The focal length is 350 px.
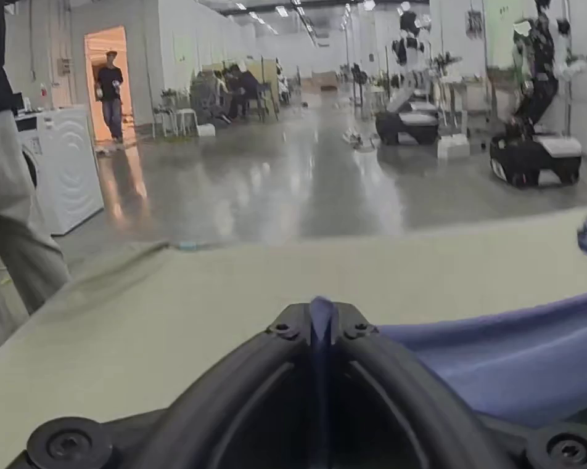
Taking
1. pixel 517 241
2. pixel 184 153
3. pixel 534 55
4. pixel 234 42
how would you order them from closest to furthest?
pixel 517 241 → pixel 534 55 → pixel 184 153 → pixel 234 42

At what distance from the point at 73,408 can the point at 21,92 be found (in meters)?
7.875

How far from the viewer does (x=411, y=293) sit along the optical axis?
629 mm

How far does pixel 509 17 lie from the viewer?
112.53 inches

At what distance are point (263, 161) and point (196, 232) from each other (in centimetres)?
176.4

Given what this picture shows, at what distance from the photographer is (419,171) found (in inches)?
113.22

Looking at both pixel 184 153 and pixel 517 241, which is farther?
pixel 184 153

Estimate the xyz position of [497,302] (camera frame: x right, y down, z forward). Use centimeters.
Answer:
(35.3, 13.6, 55.2)

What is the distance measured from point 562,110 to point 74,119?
4.428 metres

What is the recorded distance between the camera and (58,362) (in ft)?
1.677

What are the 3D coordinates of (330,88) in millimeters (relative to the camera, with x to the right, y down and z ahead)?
(759, -3061, 6890)

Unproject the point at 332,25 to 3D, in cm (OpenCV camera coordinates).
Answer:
(82.3, -455.4, 669.1)

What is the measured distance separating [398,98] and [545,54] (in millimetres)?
1937

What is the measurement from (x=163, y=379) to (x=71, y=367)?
0.179 meters

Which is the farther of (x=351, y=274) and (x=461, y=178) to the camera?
(x=461, y=178)

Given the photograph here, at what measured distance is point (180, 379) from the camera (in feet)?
1.616

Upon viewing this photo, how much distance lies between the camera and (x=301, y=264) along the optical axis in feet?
2.541

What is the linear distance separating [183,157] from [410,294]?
166.29 inches

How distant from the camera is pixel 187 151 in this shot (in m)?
4.685

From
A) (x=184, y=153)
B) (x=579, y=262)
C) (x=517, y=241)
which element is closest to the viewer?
(x=579, y=262)

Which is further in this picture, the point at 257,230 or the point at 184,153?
the point at 184,153

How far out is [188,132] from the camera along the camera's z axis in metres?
5.967

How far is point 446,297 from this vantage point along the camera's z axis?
0.597 metres
